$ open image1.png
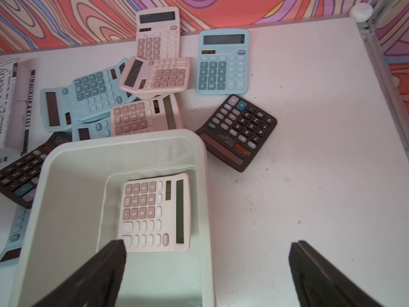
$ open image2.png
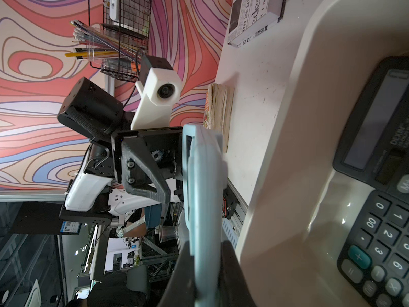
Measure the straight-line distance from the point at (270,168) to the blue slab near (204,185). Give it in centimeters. Around 14.0 cm
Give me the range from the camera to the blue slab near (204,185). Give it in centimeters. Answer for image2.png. Around 6.8 cm
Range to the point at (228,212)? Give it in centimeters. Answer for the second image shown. Around 50.3 cm
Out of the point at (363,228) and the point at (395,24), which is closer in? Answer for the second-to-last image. The point at (363,228)
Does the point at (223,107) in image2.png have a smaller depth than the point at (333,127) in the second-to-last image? No
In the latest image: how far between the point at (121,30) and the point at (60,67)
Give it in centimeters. Around 26.7 cm
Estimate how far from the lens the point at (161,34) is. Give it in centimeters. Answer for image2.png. Around 61.2 cm
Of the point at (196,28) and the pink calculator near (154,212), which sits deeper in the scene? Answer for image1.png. The point at (196,28)
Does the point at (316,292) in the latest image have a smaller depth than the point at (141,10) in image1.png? Yes
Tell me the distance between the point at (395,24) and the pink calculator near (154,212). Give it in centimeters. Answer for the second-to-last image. Around 64.2 cm
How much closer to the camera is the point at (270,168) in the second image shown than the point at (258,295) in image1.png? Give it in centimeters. 8.8 cm
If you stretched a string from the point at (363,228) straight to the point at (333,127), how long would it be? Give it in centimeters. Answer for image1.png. Around 17.9 cm
